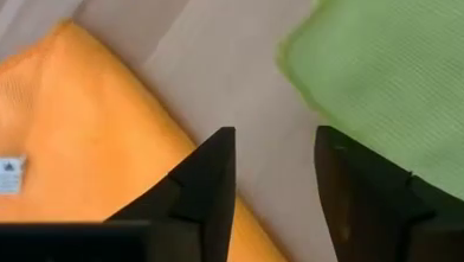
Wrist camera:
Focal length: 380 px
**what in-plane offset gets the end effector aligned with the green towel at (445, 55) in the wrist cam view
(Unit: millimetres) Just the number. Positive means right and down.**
(77, -11)

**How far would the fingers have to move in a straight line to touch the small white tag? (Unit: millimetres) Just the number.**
160

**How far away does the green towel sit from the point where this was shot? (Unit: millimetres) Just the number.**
160

